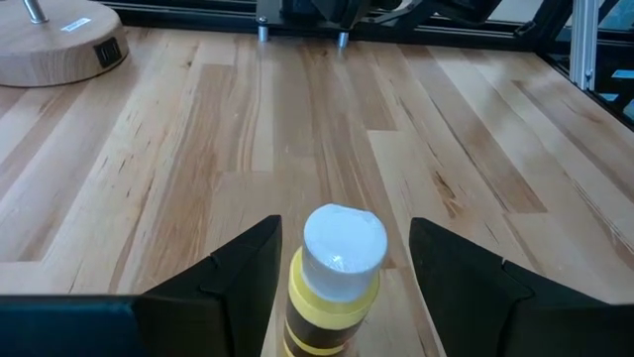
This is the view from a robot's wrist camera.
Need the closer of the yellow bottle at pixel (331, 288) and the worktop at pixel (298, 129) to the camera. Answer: the yellow bottle
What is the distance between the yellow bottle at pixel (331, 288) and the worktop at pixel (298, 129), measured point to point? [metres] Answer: 0.210m
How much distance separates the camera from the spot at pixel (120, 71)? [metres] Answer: 0.329m
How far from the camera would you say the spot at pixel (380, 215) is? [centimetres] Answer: 23.6cm
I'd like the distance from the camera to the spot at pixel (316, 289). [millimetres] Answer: 108mm
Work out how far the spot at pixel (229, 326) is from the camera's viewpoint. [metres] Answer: 0.062m
